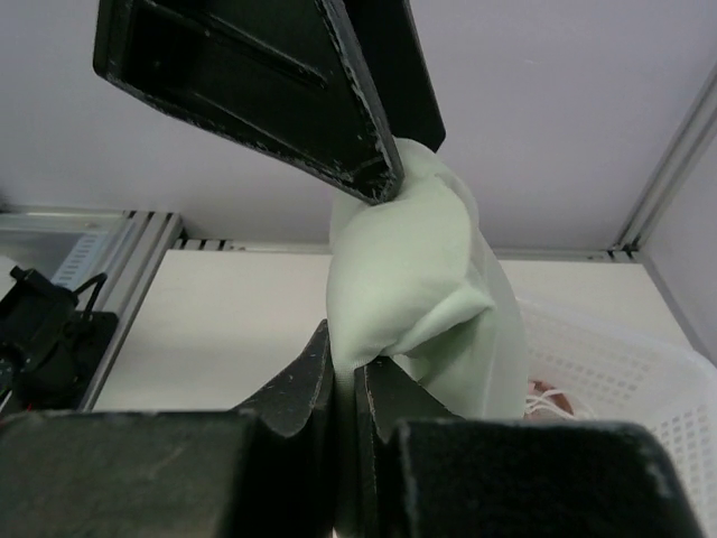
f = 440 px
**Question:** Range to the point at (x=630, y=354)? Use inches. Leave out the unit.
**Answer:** 16.8

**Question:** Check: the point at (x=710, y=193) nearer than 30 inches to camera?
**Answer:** Yes

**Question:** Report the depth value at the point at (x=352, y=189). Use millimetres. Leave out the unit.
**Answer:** 125

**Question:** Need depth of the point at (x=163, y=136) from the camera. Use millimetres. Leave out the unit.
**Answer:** 603

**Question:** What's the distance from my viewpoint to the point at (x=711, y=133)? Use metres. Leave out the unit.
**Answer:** 0.554

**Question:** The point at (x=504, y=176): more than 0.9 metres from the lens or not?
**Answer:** No

